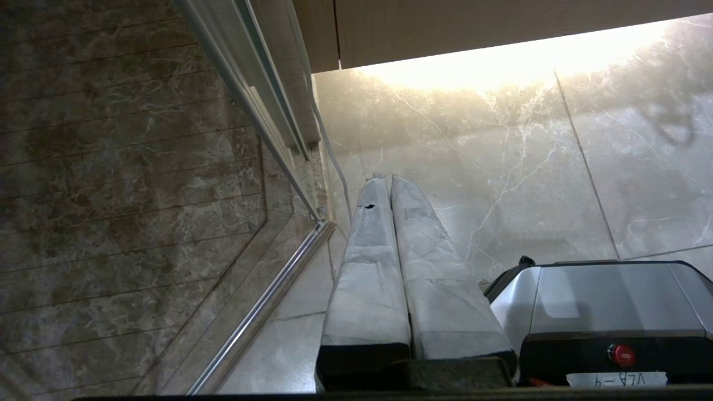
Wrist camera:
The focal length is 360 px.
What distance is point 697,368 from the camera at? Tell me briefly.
46.4 centimetres from the camera.
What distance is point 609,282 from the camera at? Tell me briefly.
49.2 centimetres from the camera.
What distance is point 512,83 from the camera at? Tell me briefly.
85.1 centimetres from the camera.
